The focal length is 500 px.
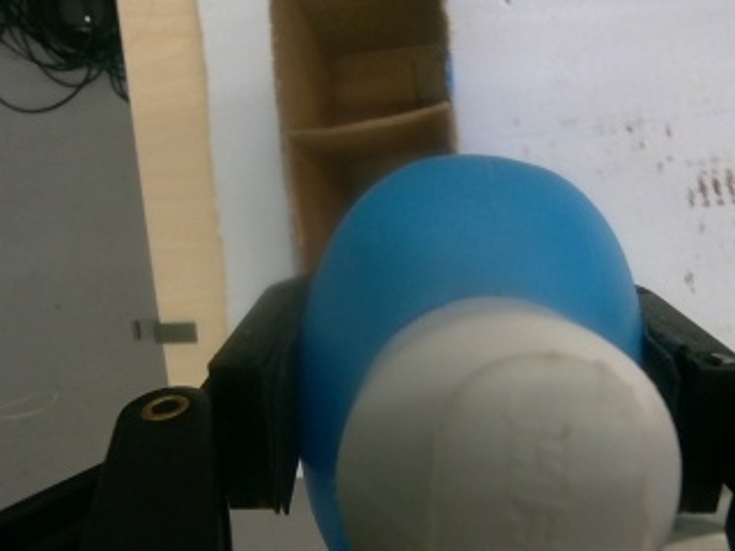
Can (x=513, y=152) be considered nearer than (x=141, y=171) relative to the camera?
Yes

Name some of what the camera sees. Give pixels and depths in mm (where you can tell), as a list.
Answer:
- brown inner divider [370,127]: 282 mm
- white cap [508,448]

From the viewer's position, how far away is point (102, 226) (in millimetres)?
1231

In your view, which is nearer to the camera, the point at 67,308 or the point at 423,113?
the point at 423,113

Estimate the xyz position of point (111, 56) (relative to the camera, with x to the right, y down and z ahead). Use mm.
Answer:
(-589, -507, 1193)

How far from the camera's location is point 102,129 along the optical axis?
121.4cm

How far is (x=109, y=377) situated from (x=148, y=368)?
0.349 ft

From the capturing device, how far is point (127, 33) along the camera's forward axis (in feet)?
1.632

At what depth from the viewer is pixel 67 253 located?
1.253 metres

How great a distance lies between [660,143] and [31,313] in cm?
140.3

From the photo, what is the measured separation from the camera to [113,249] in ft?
4.032

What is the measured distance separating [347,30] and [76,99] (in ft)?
3.534

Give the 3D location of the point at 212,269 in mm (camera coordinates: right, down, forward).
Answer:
(-151, -6, 501)

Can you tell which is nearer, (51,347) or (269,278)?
(269,278)

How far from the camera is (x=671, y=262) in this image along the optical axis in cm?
40.7

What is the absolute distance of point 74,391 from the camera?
1280 mm

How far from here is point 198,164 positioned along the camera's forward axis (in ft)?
1.618

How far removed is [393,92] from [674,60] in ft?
0.774
